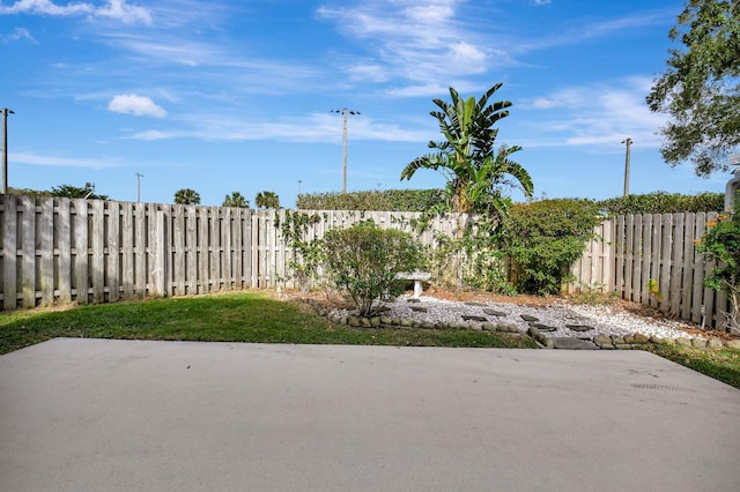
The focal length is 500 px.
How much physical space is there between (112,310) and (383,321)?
4.16 meters

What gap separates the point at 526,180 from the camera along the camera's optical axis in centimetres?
1215

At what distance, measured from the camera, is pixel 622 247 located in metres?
9.98

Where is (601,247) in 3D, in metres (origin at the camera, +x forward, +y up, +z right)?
(10.56, -0.04, 4.93)

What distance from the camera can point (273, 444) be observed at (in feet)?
9.60

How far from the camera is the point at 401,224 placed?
35.7ft

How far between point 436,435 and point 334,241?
4.55m

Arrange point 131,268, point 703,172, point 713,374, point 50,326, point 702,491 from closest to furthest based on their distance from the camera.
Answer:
point 702,491, point 713,374, point 50,326, point 131,268, point 703,172

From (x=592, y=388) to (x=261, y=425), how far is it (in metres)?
2.72

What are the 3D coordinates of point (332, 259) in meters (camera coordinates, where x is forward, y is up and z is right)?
(7.34, -0.20, -0.56)

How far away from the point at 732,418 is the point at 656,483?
57.8 inches

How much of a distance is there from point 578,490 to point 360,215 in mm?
8660

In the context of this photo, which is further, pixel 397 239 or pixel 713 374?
pixel 397 239

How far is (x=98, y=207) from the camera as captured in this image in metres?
8.67

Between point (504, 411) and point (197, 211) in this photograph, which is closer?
point (504, 411)

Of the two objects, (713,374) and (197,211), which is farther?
(197,211)

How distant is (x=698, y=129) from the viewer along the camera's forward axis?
1820 cm

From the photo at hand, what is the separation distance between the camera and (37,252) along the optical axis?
8203mm

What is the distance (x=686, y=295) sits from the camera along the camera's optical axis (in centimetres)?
798

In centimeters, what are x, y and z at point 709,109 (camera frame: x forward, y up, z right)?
(1764, 487, 1206)

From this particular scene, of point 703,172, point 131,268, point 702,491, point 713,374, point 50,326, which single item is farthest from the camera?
point 703,172

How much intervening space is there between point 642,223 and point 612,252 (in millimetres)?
1214

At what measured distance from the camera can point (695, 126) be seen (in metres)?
18.2
